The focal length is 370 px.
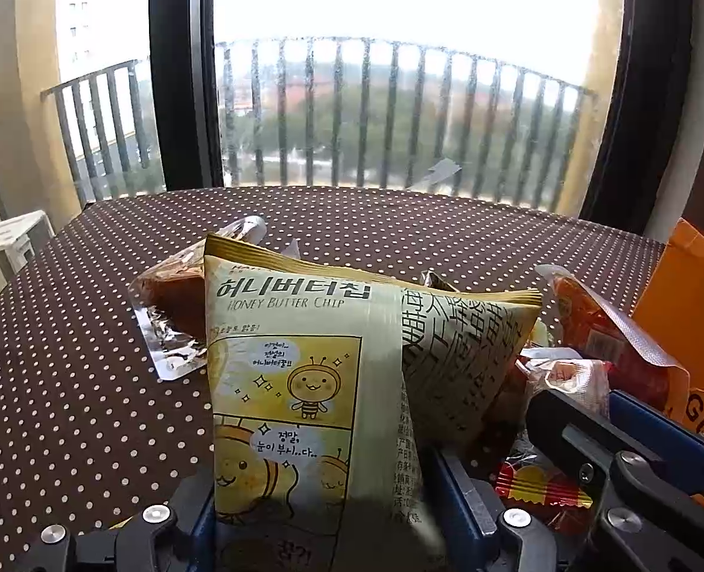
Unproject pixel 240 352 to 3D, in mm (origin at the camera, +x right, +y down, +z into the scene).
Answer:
(-30, 17, 95)

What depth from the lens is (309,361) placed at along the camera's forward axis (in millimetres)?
92

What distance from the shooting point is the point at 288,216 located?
1.452 feet

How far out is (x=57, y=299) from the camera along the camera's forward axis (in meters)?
0.292

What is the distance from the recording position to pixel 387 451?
0.085m

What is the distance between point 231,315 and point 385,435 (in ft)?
0.174

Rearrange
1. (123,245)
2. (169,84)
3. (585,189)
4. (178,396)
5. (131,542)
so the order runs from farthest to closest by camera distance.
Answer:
(585,189), (169,84), (123,245), (178,396), (131,542)

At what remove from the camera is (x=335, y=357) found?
93 mm

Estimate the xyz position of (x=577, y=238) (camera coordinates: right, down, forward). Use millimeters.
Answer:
(347, -86, 502)

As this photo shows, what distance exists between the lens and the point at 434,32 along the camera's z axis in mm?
495

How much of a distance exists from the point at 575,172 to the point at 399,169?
0.340 metres

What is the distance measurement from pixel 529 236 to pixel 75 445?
545mm

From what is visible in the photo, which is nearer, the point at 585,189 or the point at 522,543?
the point at 522,543

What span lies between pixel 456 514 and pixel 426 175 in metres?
0.637

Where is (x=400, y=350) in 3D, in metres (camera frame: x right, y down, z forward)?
(0.012, 0.016, 0.094)

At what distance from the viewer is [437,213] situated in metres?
0.486

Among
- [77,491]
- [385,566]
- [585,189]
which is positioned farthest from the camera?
[585,189]

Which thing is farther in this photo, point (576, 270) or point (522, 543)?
point (576, 270)

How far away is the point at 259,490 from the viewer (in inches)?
3.10

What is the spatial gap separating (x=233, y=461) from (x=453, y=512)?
0.057 metres

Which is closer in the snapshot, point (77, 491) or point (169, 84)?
point (77, 491)

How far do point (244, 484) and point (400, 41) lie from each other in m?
0.626

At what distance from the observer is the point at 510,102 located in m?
0.558
